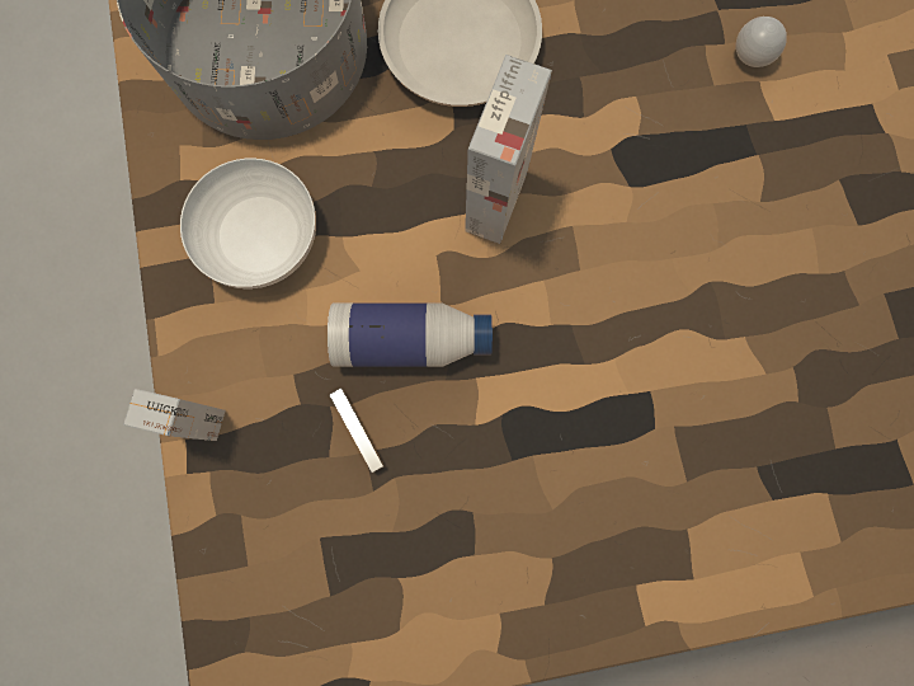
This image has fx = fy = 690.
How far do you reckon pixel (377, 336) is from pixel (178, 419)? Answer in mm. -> Approx. 141 millimetres.
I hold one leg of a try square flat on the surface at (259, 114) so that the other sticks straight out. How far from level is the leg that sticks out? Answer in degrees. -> Approx. 1°.
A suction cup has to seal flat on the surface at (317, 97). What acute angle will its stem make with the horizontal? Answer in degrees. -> Approx. 2°.
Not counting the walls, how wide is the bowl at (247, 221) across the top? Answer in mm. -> Approx. 99 millimetres.
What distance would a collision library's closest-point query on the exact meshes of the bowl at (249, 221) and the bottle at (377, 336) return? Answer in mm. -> Approx. 39 millimetres.
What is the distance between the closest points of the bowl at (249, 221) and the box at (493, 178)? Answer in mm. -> Approx. 113 millimetres.
